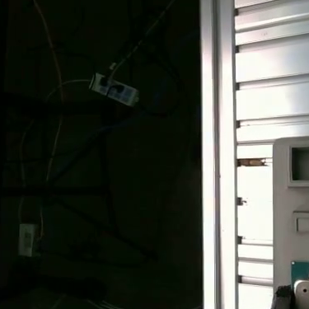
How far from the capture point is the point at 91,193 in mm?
1255

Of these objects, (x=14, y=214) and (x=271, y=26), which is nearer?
(x=271, y=26)

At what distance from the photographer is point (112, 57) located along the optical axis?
1289mm

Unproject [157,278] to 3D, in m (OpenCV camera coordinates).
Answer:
(0.012, 0.442, 1.133)

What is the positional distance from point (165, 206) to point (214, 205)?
0.85 meters

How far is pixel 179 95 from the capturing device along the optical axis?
117.2 centimetres

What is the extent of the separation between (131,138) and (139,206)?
24.9 cm

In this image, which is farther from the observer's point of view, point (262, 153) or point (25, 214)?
point (25, 214)

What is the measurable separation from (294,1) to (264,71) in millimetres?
67

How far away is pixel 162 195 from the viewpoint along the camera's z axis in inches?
45.49

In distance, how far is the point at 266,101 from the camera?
30.2cm

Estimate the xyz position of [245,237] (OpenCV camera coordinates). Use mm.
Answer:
(85, 78, 300)

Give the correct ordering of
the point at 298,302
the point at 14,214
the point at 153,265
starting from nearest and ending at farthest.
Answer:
the point at 298,302
the point at 153,265
the point at 14,214

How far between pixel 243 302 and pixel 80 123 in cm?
110.8

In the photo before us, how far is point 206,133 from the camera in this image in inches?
12.54

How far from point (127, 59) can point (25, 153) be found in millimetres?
575

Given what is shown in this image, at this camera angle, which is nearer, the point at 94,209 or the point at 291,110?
the point at 291,110

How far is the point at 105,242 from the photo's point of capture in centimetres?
121.5

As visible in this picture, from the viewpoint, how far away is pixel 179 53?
1190mm

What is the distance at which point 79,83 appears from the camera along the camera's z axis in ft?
4.36

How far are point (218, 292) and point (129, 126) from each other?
96.8 centimetres

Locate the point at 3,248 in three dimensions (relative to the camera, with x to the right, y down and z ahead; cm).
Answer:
(-64.3, 40.1, 138.1)

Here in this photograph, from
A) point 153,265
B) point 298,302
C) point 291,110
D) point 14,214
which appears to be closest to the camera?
point 298,302
